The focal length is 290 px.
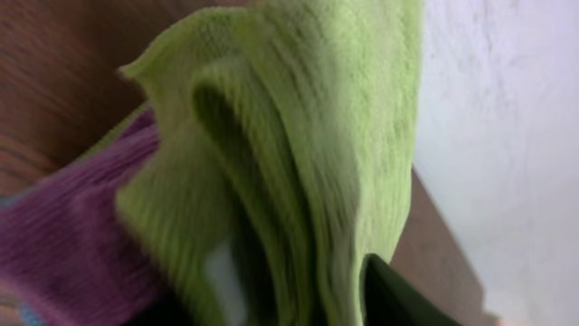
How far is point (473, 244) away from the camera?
0.748 m

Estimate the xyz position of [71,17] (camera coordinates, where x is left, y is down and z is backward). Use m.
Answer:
(0.119, -0.079, -0.157)

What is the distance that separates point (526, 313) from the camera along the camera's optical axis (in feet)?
3.329

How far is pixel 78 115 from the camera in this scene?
16.0cm

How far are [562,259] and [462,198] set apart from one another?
0.288 m

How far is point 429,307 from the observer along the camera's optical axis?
0.061 metres

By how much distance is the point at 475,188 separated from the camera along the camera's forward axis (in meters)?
0.551

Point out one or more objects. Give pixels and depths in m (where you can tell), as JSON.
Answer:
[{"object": "white wall", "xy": [507, 136], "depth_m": 0.420}, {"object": "green cloth", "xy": [298, 155]}]

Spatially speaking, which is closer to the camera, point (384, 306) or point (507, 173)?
point (384, 306)

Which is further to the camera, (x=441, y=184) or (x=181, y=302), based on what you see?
(x=441, y=184)

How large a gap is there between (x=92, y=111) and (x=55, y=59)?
3.1cm

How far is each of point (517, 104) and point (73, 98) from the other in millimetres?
462

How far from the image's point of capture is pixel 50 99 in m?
0.152

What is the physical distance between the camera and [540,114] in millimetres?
371

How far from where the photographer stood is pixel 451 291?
2.473ft

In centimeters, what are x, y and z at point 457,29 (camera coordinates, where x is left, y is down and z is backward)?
(-18.4, -14.9, -32.3)

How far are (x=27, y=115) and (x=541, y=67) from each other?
17.92 inches

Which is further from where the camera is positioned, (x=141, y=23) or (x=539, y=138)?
(x=539, y=138)
